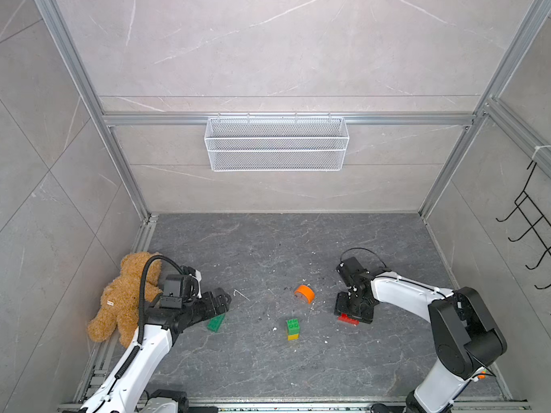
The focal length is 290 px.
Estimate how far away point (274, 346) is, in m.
0.879
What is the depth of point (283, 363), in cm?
85.0
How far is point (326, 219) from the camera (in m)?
1.218
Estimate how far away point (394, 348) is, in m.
0.878
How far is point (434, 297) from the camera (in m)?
0.530
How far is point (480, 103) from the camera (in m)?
0.902
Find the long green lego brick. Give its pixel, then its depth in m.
(214, 324), 0.907 m
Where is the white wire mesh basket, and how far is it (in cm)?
(229, 149), 95.6 cm
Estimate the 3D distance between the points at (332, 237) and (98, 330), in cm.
86.1
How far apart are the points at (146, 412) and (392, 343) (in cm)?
69.2
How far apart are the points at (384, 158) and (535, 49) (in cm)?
45.9
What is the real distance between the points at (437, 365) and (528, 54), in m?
0.854
